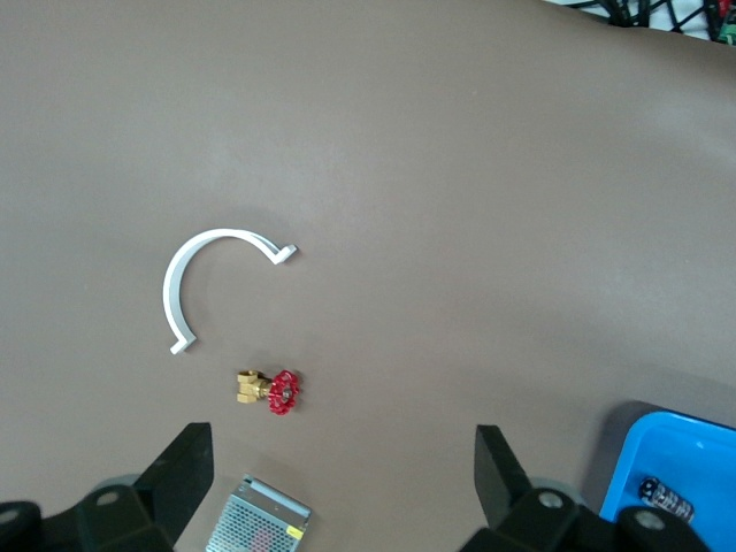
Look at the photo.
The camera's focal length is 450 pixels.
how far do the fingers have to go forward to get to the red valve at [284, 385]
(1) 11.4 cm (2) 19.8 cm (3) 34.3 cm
(3)
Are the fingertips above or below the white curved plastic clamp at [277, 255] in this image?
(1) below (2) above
(1)
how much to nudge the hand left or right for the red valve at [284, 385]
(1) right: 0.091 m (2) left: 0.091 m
(2)
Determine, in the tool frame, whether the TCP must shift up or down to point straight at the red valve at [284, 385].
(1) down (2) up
(1)
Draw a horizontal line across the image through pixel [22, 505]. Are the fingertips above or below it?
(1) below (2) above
(2)
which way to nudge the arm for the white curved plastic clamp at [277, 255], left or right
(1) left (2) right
(1)
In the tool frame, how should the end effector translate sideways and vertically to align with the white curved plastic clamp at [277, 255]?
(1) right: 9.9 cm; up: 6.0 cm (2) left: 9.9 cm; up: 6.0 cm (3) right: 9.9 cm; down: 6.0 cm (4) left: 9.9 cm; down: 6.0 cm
(2)
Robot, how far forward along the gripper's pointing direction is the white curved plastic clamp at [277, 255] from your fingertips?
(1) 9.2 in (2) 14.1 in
(2)
